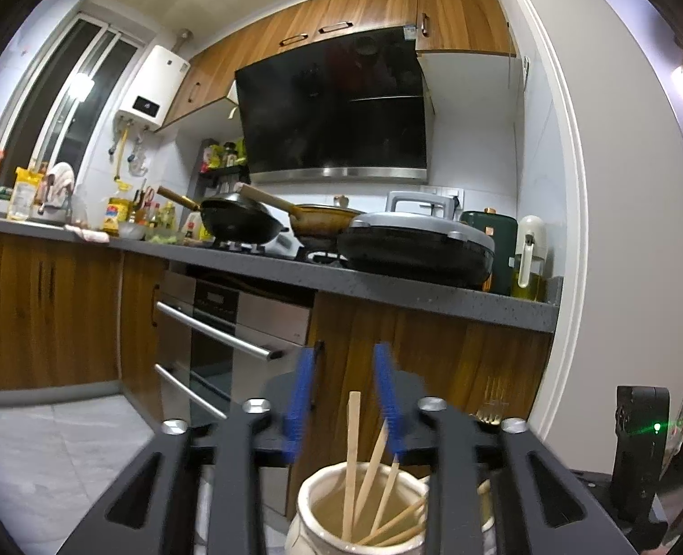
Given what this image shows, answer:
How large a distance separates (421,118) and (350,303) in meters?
0.76

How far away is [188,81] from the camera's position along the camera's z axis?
1276mm

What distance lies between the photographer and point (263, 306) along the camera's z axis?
591 mm

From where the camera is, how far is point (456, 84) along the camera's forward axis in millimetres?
775

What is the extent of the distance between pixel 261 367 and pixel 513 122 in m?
1.25

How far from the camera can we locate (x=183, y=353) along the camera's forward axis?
724 mm

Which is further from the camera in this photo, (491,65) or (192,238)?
(192,238)

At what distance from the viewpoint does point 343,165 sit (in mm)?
1099

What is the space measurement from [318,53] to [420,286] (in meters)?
1.04

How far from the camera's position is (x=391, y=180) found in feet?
3.48

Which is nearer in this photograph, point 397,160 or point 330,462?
point 330,462

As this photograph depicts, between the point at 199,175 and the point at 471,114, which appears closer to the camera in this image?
the point at 471,114

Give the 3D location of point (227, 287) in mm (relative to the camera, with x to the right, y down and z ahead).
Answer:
(-288, 25, 661)

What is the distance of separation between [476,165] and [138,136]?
1.94 metres

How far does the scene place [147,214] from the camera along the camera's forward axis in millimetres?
1285

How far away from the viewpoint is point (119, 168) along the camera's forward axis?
1.23 m

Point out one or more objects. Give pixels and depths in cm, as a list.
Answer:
- grey counter (390, 284): 44.8 cm
- cream ceramic jar (309, 523): 10.2 cm

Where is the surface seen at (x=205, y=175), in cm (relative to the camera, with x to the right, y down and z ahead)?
(-82.3, -62.2, 146.5)
